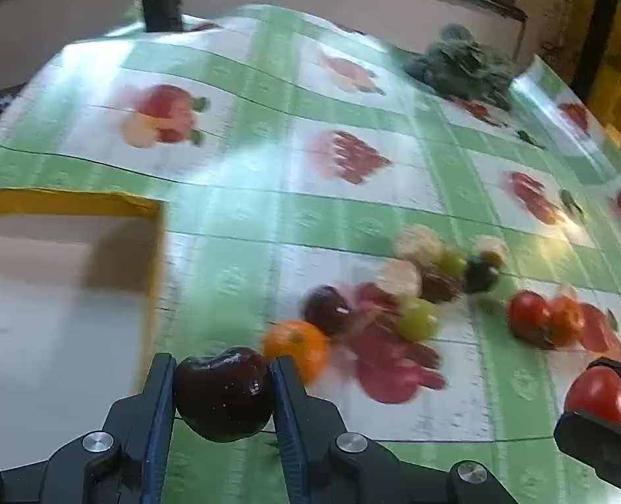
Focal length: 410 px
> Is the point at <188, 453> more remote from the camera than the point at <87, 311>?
no
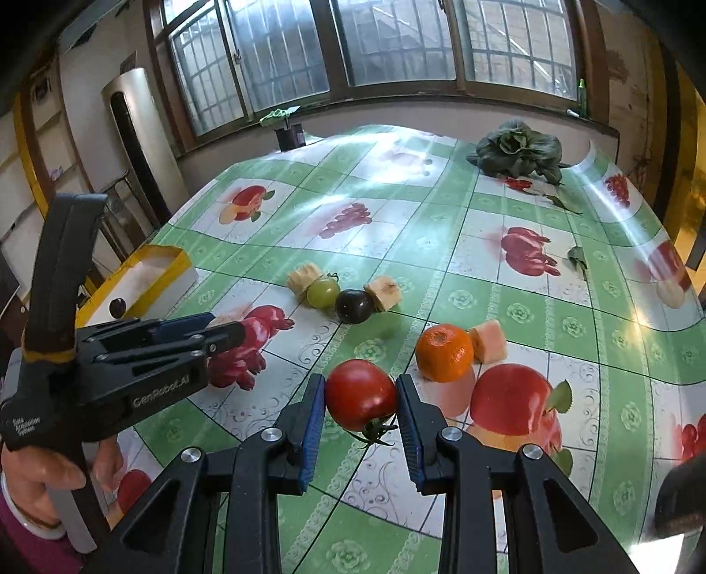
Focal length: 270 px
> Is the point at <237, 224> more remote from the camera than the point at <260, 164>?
no
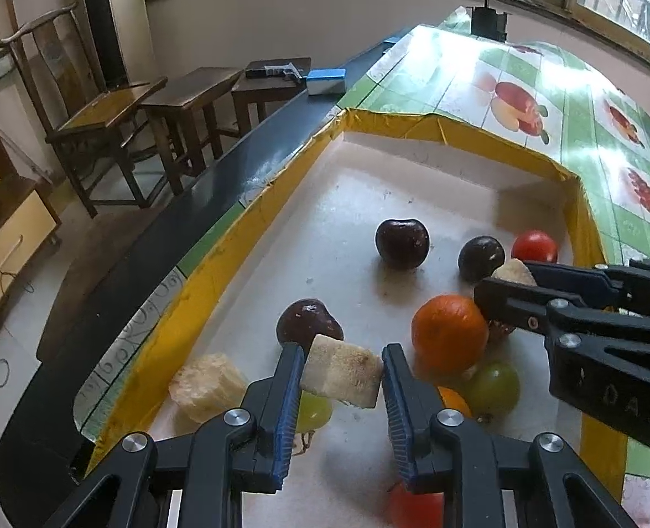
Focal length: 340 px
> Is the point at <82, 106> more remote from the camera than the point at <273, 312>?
yes
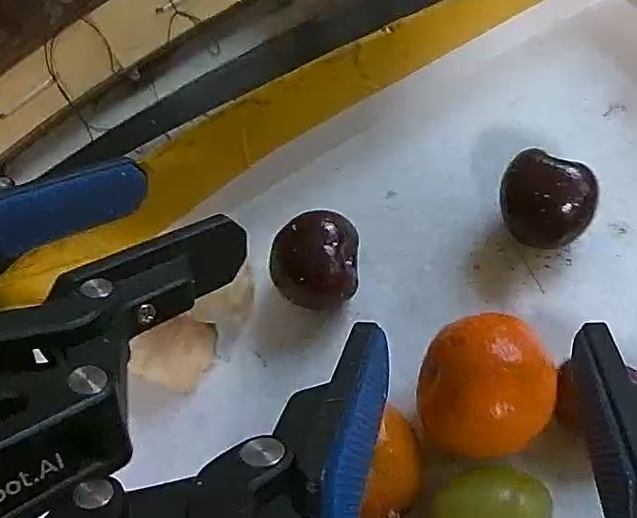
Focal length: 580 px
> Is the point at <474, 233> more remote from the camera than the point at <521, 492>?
yes
